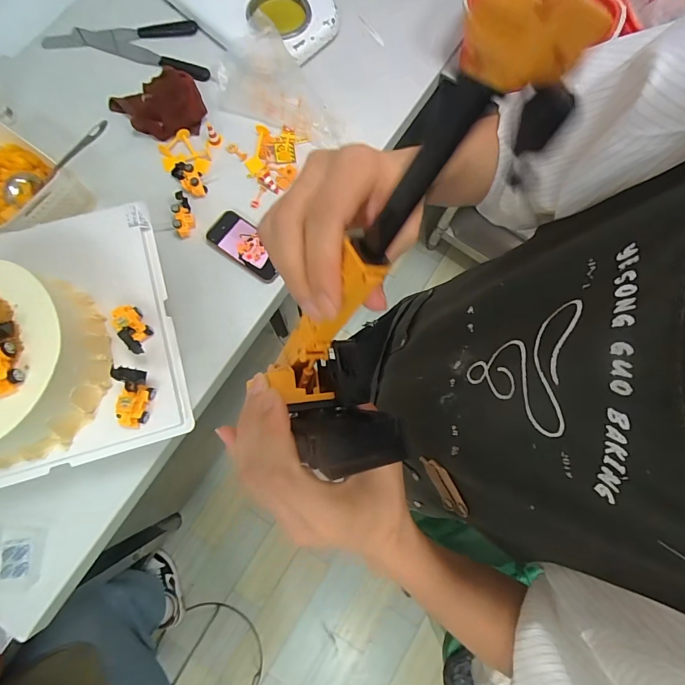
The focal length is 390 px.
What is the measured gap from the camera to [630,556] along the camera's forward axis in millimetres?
203

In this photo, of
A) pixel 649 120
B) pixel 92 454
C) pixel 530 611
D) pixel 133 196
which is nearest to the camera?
pixel 649 120

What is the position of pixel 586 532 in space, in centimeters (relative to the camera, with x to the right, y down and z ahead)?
(14.2, 11.0, 22.4)

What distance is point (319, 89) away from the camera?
0.766 metres

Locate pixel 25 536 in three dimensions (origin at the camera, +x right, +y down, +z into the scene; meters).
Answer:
(-0.487, 0.298, 0.592)

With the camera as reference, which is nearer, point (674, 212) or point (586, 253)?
point (674, 212)

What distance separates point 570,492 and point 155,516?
136.8cm

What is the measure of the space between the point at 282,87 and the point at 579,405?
0.782m

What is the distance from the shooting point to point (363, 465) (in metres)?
0.210

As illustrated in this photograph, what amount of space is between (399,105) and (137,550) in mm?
1232

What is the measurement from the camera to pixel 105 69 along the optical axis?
80.6 centimetres

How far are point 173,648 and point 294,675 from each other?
40.3 cm

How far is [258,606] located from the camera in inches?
49.59

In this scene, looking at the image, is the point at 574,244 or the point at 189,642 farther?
the point at 189,642

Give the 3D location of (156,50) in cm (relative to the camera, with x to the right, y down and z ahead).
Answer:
(-38.1, -59.8, 79.1)

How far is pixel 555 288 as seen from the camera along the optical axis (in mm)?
268

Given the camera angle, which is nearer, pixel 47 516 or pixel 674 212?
pixel 674 212

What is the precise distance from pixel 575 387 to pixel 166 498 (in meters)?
1.380

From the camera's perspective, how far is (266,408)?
8.86 inches

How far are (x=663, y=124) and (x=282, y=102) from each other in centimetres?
71.2

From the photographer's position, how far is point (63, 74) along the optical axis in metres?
0.811

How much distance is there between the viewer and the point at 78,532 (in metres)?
0.607

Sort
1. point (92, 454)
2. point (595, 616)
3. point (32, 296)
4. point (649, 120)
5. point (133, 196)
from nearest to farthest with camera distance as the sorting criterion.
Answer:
1. point (649, 120)
2. point (595, 616)
3. point (32, 296)
4. point (92, 454)
5. point (133, 196)
